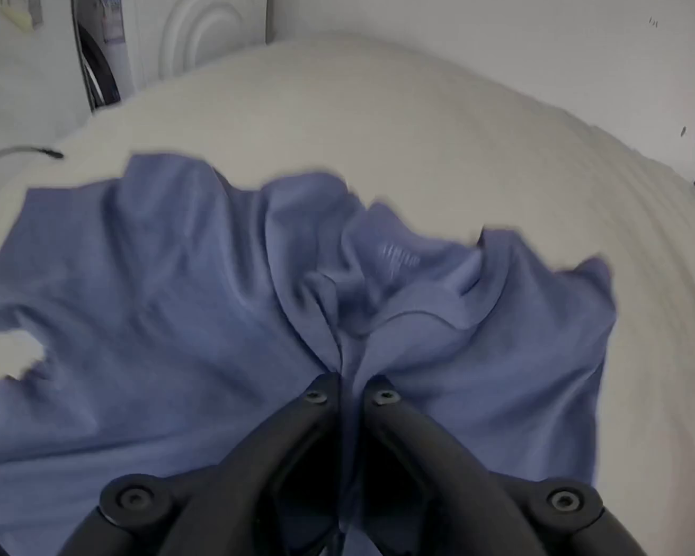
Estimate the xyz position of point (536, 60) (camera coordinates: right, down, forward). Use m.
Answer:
(0.604, -0.671, 0.651)

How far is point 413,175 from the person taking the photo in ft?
0.853

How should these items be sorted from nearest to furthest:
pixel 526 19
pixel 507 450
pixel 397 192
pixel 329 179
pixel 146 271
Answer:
pixel 507 450, pixel 146 271, pixel 329 179, pixel 397 192, pixel 526 19

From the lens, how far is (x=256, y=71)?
39.4 centimetres

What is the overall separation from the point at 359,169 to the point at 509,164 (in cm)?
19.2

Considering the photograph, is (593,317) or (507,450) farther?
(593,317)

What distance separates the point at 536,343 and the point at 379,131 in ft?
0.869

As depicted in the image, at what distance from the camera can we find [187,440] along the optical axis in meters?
0.105

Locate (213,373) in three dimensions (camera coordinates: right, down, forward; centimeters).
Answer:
(-6.1, 4.5, 12.5)

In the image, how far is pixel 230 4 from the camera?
0.514 meters

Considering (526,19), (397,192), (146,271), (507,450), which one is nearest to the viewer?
(507,450)

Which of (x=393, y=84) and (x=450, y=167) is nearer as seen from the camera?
(x=450, y=167)

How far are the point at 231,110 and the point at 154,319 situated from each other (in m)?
0.277

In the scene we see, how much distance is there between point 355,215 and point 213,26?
733 mm

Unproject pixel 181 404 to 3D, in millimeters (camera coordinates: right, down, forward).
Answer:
(-73, 57, 114)

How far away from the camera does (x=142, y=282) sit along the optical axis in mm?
141

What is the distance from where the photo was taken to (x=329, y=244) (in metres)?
0.173

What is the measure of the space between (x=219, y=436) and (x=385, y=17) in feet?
3.546

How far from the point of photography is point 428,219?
0.227 m

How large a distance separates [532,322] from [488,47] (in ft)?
3.186

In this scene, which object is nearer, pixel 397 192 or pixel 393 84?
pixel 397 192

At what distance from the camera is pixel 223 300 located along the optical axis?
0.143 m

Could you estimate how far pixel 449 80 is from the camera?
0.512 m
